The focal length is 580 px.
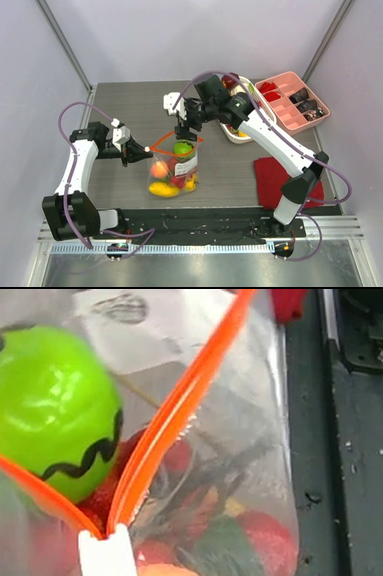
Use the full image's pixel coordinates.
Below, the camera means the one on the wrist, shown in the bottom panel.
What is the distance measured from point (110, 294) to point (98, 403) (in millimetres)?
52

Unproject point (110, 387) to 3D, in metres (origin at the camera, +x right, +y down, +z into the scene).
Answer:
(-0.034, -0.019, 0.247)

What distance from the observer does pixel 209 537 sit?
8.61 inches

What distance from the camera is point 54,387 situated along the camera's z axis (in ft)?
0.743

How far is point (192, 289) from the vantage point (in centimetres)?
24.8

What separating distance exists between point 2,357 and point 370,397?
389 mm

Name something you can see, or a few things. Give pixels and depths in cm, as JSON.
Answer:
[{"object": "zipper", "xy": [108, 568], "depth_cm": 10.7}]

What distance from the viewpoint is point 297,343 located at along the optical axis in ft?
1.919

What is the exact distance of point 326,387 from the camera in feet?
1.815

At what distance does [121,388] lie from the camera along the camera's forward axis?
0.847ft

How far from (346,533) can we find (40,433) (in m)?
0.293

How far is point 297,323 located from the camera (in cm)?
60.5

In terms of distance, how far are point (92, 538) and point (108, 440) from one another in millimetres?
131

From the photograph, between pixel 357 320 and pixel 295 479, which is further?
pixel 357 320

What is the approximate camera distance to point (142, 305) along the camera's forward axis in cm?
25.6

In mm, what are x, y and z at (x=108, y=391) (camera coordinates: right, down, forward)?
(-35, -17, 244)
